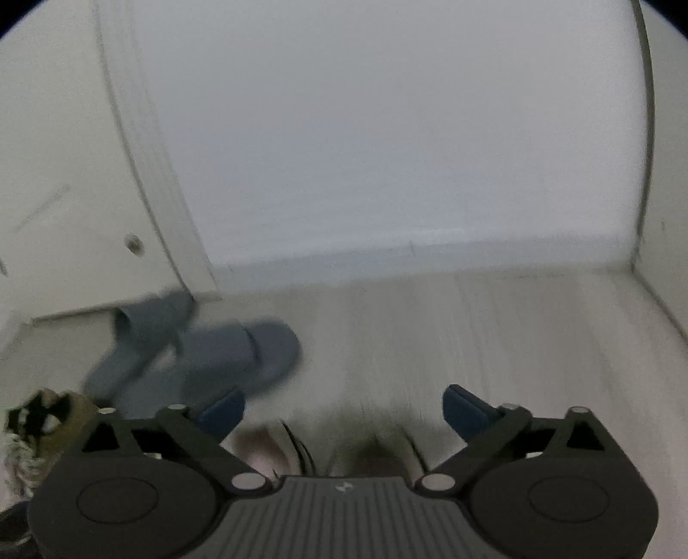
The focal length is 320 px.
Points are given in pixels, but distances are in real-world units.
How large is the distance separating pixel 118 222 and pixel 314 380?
1.698ft

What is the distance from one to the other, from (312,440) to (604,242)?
1.739 ft

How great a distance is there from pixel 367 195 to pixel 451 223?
0.424ft

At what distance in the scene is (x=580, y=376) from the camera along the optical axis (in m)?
0.27

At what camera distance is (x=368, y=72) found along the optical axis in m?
0.33

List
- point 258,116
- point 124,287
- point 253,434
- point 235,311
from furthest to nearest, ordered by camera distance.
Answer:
point 124,287 → point 235,311 → point 258,116 → point 253,434

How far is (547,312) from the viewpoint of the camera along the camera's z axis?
1.163 ft

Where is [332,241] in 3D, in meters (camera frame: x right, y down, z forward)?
(-0.025, -0.103, 0.488)

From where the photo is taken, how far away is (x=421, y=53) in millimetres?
302

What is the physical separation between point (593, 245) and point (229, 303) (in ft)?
2.02

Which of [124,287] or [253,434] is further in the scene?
[124,287]

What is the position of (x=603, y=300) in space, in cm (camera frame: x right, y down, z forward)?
(35.9, -1.0, 34.8)

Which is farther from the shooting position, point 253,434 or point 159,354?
point 159,354

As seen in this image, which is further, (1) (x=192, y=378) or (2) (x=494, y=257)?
(2) (x=494, y=257)

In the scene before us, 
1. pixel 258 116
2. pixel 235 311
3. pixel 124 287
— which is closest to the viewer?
pixel 258 116

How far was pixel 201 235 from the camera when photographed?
514mm

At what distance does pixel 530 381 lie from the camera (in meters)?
0.29

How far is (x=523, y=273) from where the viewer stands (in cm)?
42.6

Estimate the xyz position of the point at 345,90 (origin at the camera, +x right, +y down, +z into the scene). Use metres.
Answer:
(-0.004, -0.281, 0.348)

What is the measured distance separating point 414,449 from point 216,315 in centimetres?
36.7

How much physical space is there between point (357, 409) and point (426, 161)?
0.33m

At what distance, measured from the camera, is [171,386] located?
0.34 m

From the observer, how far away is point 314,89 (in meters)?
0.35
